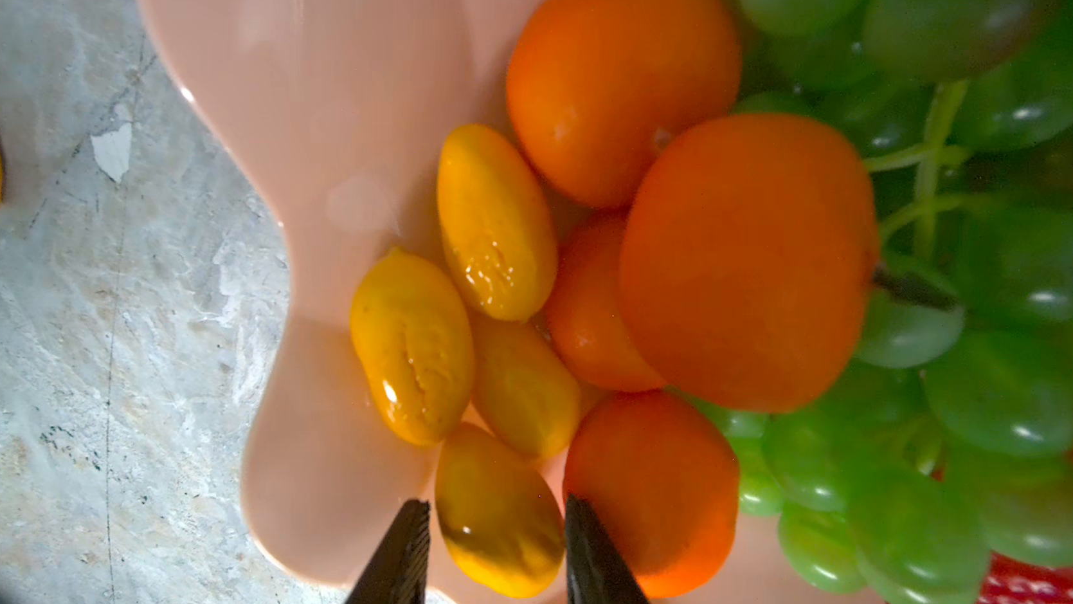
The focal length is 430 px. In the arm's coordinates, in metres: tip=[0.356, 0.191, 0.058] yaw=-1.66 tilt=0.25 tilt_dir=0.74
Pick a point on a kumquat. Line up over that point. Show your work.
Kumquat: at (492, 534)
Spot straight below the gripper: (487, 524)
Gap right in the image: about 0.002 m
Gap up in the image: about 0.001 m
Image right, in the arm's axes = (cos(yaw), sin(yaw)) = (cos(-1.66), sin(-1.66)) = (-0.089, -0.996)
Image up, in the arm's axes = (-sin(yaw), cos(yaw)) = (0.996, -0.089)
Move = gap right * image right + gap up * image up = 0.002 * (-0.089, -0.996) + 0.001 * (0.996, -0.089) = (0.001, -0.002) m
New position = tip + move = (0.356, 0.191) + (0.001, -0.002) = (0.357, 0.189) m
Distance to move = sqrt(0.001^2 + (-0.002)^2) = 0.002 m
Lined up to begin with (within 0.02 m)? 0.002 < 0.02, so yes
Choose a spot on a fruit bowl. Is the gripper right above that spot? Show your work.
Fruit bowl: at (312, 29)
Spot straight below the gripper: (487, 524)
Gap right in the image: about -0.029 m
Gap up in the image: about 0.092 m
Image right, in the arm's axes = (cos(yaw), sin(yaw)) = (cos(-1.66), sin(-1.66)) = (-0.089, -0.996)
Image up, in the arm's axes = (-sin(yaw), cos(yaw)) = (0.996, -0.089)
Move = gap right * image right + gap up * image up = -0.029 * (-0.089, -0.996) + 0.092 * (0.996, -0.089) = (0.094, 0.021) m
New position = tip + move = (0.356, 0.191) + (0.094, 0.021) = (0.450, 0.212) m
Distance to move = sqrt(0.094^2 + 0.021^2) = 0.096 m
Lined up (within 0.02 m)? 0.096 >= 0.02, so no
